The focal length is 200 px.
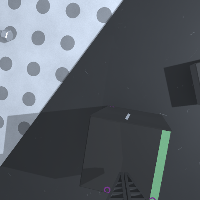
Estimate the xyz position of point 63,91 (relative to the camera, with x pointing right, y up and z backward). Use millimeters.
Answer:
(-44, 10, -250)

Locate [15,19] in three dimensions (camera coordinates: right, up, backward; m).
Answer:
(-0.105, 0.100, -0.260)

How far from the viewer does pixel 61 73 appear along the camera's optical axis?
0.825 ft

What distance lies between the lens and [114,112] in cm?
18.7

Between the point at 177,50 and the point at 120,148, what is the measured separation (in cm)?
13.3

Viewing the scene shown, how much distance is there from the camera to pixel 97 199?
24.9 cm

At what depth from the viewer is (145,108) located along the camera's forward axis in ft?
0.755

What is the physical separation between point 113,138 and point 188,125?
11.2cm

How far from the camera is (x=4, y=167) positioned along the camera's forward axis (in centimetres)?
27.4

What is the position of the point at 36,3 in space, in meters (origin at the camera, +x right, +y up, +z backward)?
(-0.076, 0.117, -0.253)

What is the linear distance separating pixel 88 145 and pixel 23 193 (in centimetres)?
16.9

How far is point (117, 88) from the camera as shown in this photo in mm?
236

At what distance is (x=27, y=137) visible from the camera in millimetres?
264

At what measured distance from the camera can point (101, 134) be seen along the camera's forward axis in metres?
0.154

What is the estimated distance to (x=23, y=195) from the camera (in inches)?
10.65
